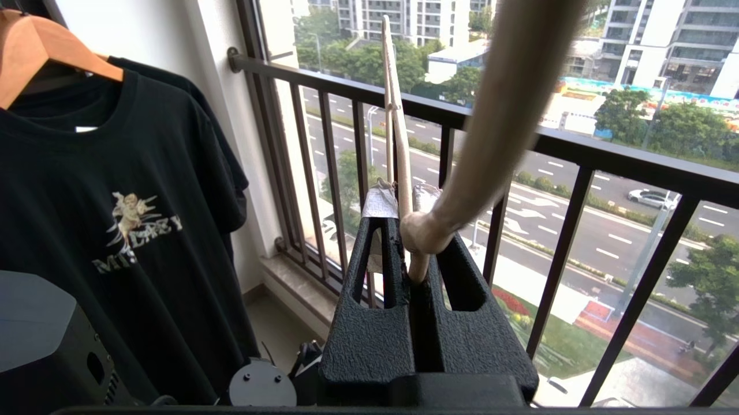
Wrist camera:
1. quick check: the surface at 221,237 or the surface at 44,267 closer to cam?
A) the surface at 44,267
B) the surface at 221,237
A
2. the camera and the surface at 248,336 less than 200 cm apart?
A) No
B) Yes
B
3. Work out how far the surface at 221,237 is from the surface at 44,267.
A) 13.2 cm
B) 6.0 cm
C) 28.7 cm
C
